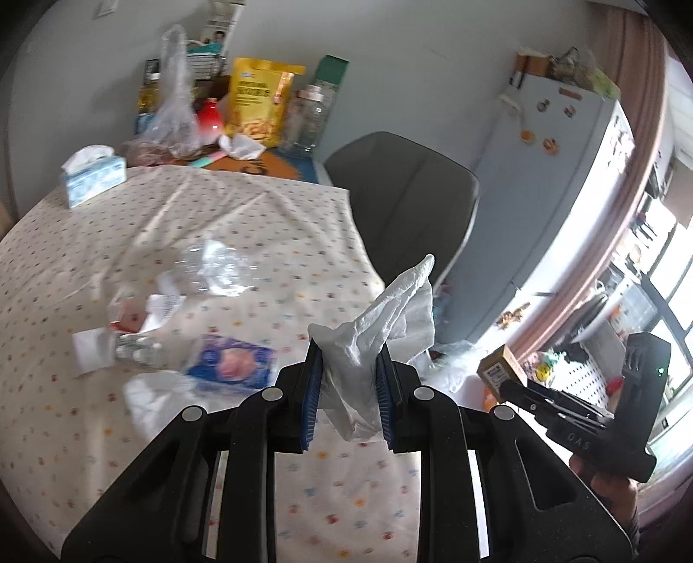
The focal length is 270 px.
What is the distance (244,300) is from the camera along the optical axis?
27.4cm

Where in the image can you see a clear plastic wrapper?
(217,266)

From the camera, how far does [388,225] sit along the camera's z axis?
2.537 ft

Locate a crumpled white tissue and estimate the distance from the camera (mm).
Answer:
[381, 312], 121 mm

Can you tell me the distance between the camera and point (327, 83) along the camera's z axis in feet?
2.378

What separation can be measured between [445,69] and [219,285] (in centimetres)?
112.3

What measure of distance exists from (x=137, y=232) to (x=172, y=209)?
0.083m

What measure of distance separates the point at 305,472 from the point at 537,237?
101.4 cm

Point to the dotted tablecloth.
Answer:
(108,243)

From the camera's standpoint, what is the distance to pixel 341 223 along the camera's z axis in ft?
1.568

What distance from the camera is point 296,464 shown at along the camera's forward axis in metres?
0.164

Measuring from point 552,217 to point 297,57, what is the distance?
1.072m

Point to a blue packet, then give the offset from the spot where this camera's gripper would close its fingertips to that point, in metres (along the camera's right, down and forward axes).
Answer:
(232, 360), offset (-0.093, 0.033, 0.066)

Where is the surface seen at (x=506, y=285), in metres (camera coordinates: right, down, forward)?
(0.642, 0.033, 0.929)

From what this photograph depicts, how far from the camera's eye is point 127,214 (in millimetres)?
313

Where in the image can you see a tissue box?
(93, 180)

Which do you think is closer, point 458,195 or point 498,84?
point 458,195

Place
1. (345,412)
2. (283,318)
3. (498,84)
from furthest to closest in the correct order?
(498,84) → (283,318) → (345,412)

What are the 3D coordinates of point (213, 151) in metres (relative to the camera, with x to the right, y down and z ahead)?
(-0.348, -0.331, 0.582)

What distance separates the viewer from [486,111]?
896 mm

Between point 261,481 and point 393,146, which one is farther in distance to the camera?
point 393,146

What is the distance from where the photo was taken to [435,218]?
26.45 inches
